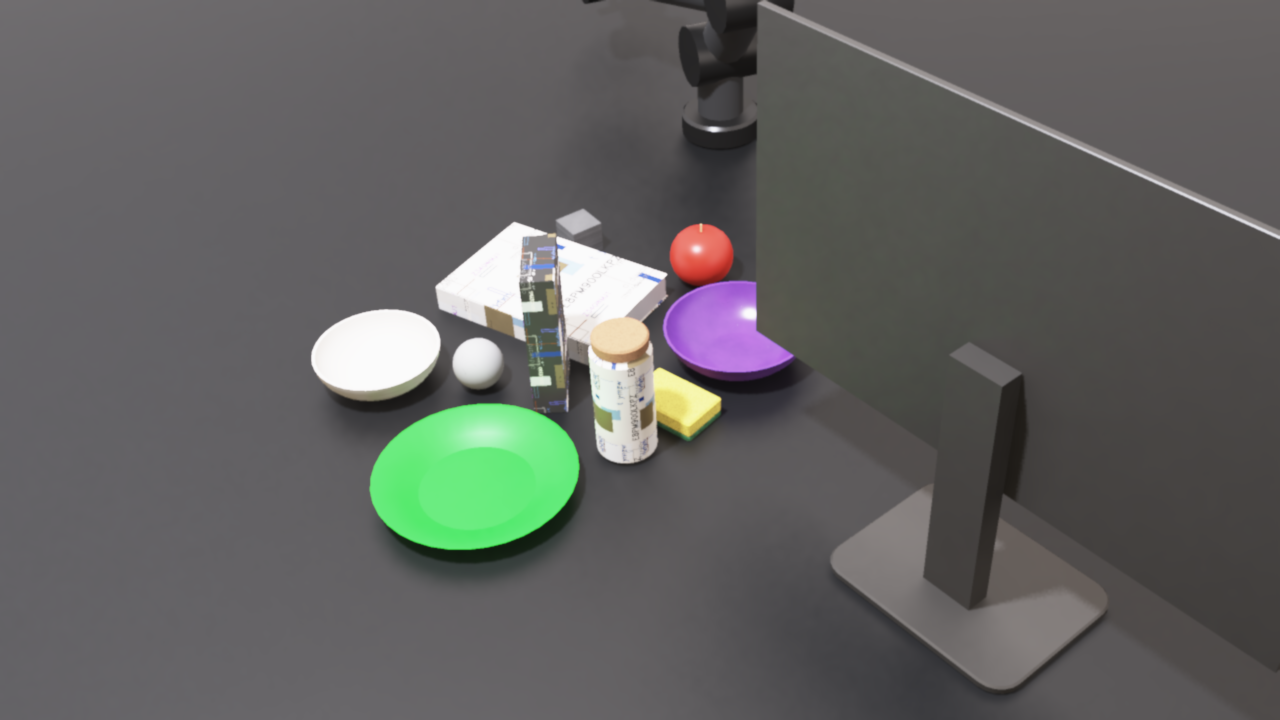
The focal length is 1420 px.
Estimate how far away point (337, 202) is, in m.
1.908
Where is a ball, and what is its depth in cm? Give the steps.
Location: (478, 363)
Endpoints: (453, 363), (503, 363)
Apparent size = 503 - 453 = 50 px
Real size: about 5.5 cm
Depth = focal length * real size / apparent size = 1420 * 5.5 / 50 = 156.2 cm
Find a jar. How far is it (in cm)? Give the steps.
Location: (623, 389)
Endpoints: (618, 317), (626, 462)
Apparent size = sqrt((626 - 618)^2 + (462 - 317)^2) = 145 px
Real size: about 15.7 cm
Depth = focal length * real size / apparent size = 1420 * 15.7 / 145 = 153.8 cm
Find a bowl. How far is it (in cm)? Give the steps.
Location: (376, 354)
Endpoints: (312, 363), (438, 348)
Apparent size = sqrt((438 - 312)^2 + (363 - 348)^2) = 127 px
Real size: about 14.2 cm
Depth = focal length * real size / apparent size = 1420 * 14.2 / 127 = 158.8 cm
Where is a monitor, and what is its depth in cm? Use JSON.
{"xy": [1021, 354], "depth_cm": 113.3}
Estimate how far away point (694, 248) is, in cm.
167.7
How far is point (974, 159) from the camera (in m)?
1.079
